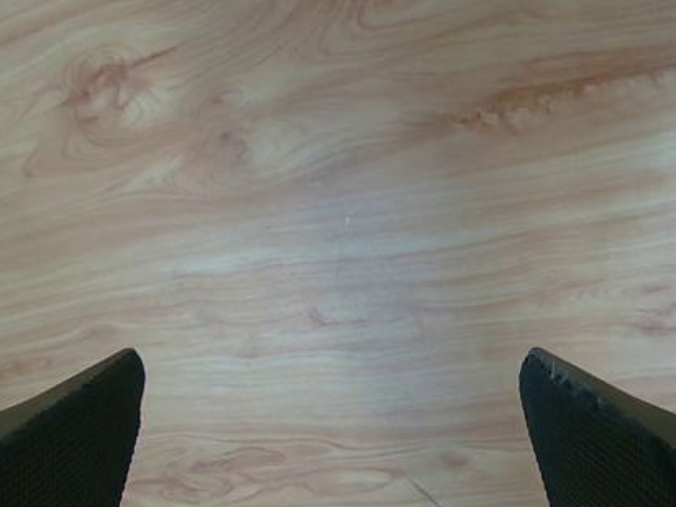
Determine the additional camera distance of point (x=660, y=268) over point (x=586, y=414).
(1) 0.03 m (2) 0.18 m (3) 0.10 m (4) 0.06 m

(3)

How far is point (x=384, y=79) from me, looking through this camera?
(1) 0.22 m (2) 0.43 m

(1)

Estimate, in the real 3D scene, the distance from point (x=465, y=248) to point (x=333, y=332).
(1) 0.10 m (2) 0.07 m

(2)

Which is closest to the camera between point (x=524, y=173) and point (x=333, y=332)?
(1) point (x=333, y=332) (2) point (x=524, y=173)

(2)

